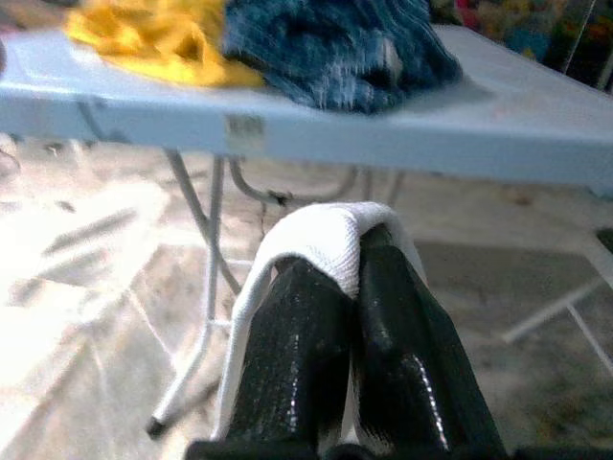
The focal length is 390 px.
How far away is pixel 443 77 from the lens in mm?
421

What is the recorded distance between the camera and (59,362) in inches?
38.75

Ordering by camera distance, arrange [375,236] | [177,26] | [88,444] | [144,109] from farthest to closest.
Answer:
[88,444]
[177,26]
[144,109]
[375,236]

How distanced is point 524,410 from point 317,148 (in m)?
0.904

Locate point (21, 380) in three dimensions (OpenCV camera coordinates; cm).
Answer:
(-69.0, 37.8, 94.3)

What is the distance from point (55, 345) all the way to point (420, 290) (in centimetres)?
122.0

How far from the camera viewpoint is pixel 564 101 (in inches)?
15.44

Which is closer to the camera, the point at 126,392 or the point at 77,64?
the point at 77,64

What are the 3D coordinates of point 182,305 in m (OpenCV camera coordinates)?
(-0.368, 0.239, 1.159)

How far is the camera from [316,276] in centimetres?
6.7

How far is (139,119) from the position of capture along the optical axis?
1.119 feet

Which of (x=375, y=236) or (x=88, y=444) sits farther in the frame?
(x=88, y=444)

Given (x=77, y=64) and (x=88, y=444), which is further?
(x=88, y=444)

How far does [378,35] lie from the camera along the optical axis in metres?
0.343

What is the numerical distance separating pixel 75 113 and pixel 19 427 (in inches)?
33.61

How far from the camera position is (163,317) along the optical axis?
1.115m

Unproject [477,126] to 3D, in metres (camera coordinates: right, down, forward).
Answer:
(0.143, -0.082, 0.321)

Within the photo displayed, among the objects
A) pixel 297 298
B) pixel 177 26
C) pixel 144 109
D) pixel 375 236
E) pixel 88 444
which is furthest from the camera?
pixel 88 444

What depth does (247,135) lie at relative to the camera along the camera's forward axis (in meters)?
0.339

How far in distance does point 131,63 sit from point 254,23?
0.149 meters

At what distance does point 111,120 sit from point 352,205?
1.080 ft

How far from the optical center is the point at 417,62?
1.226 feet

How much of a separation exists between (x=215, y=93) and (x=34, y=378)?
3.179 feet
